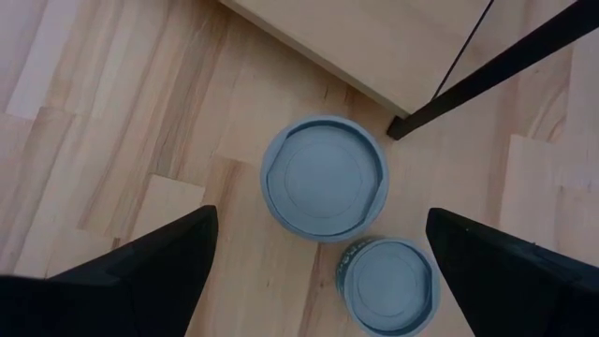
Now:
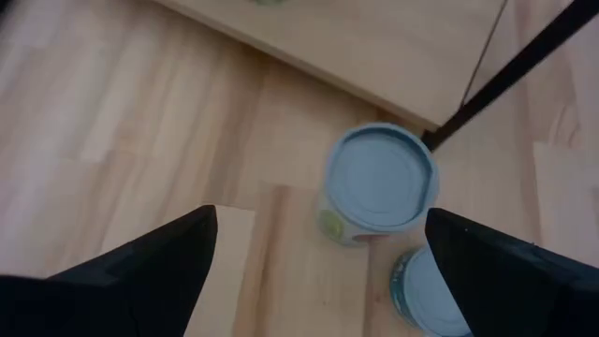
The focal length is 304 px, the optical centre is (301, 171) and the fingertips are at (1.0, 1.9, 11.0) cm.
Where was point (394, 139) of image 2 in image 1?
[348, 134]
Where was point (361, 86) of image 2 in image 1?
[328, 59]
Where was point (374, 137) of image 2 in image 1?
[326, 130]
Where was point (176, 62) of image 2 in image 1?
[120, 3]
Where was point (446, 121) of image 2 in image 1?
[417, 109]
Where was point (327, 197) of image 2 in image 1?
[267, 191]
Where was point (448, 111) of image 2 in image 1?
[421, 101]
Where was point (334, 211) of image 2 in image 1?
[273, 207]
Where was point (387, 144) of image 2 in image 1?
[340, 140]
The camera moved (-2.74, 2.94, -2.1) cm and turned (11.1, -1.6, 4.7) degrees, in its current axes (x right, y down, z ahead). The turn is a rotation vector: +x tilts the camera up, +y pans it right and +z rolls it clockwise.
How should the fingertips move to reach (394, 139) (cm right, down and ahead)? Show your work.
Same point in image 1: (348, 134)
Lens distortion: small
With the camera's turn undone = (348, 134) rotated by (-11.1, 1.6, -4.7) degrees = (356, 189)
Shift in y = 189 - 139 = 50 px
Pixels from centre = 189 - 171 = 18 px
Depth = (focal length × move down - pixels from centre × move ahead) / shift = (304 × 2.94 - 18 × (-2.1)) / 50 = (893.76 - (-37.8)) / 50 = 931.56 / 50 = 18.6 cm
Right of the camera = (x - centre x) × depth / focal length = (394 - 301) × 18.6 / 304 = 5.7 cm
Down from the camera = (y - centre y) × depth / focal length = (139 - 171) × 18.6 / 304 = -2.0 cm
From the fingertips = (right, down, depth) - fingertips = (5.7, -2.0, 18.6) - (1.0, 1.9, 11.0) = (4.7, -3.9, 7.6) cm
Between the fingers? no
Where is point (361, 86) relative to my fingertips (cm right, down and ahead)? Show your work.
Same point in image 1: (328, 59)
Lens distortion: small
With the camera's turn undone = (328, 59) rotated by (-11.1, 1.6, -4.7) degrees = (329, 120)
Shift in y = 120 - 86 = 34 px
Pixels from centre = 120 - 171 = -51 px
Depth = (focal length × move down - pixels from centre × move ahead) / shift = (304 × 2.94 - (-51) × (-2.1)) / 34 = (893.76 - 107.1) / 34 = 786.66 / 34 = 23.1 cm
Right of the camera = (x - centre x) × depth / focal length = (361 - 301) × 23.1 / 304 = 4.6 cm
Down from the camera = (y - centre y) × depth / focal length = (86 - 171) × 23.1 / 304 = -6.5 cm
From the fingertips = (right, down, depth) - fingertips = (4.6, -6.5, 23.1) - (1.0, 1.9, 11.0) = (3.6, -8.4, 12.1) cm
Between the fingers? no
